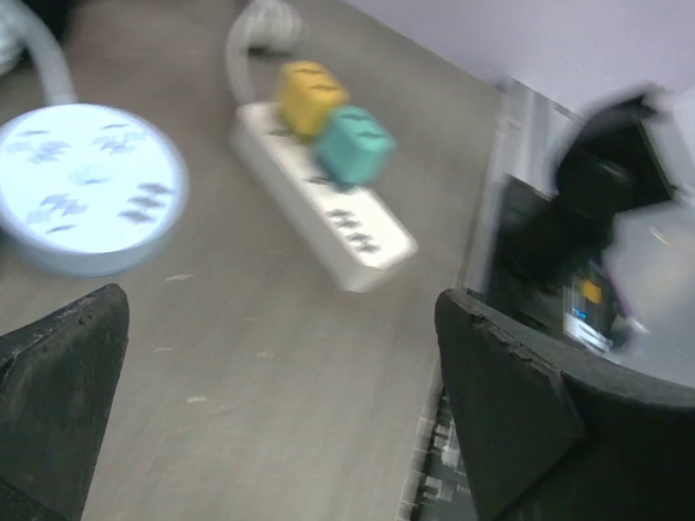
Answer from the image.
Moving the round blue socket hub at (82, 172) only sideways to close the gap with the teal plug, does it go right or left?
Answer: Right
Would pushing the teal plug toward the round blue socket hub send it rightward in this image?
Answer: No
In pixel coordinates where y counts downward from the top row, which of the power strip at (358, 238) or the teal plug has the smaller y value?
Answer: The teal plug
